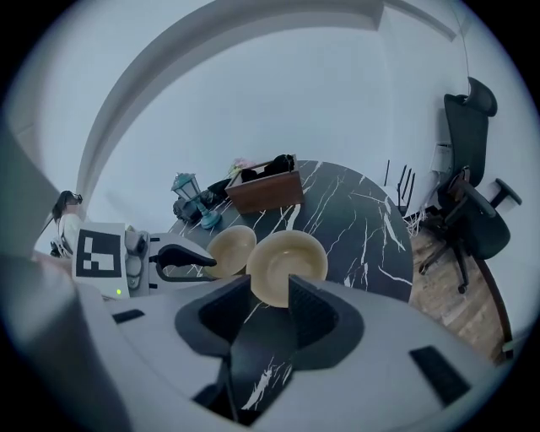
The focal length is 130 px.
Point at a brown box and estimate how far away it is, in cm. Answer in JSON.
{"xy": [261, 186], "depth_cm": 30.9}
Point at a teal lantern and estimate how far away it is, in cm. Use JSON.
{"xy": [187, 191], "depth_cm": 31.2}
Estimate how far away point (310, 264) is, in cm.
19.0
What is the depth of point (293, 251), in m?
0.215
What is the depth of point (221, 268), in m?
0.242
